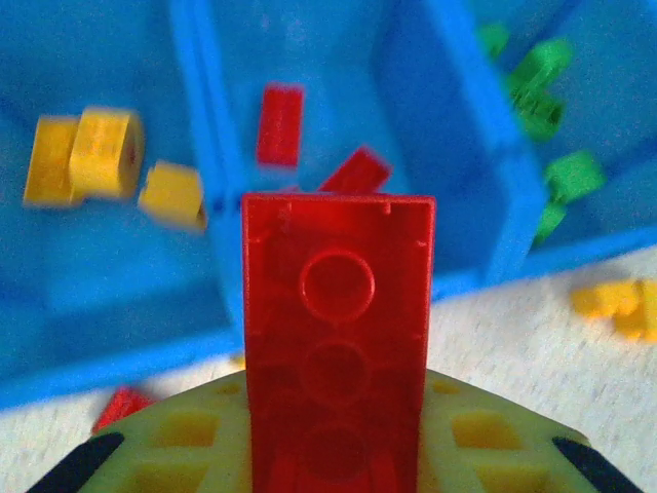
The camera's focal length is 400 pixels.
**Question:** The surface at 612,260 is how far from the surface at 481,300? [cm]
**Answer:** approx. 12.3 cm

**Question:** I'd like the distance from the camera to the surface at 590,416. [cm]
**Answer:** approx. 29.1 cm

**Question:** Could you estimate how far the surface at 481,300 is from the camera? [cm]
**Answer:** approx. 30.8 cm

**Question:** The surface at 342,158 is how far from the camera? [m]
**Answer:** approx. 0.327 m

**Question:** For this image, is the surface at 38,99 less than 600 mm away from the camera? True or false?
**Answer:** true

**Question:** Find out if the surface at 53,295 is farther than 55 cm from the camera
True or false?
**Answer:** false

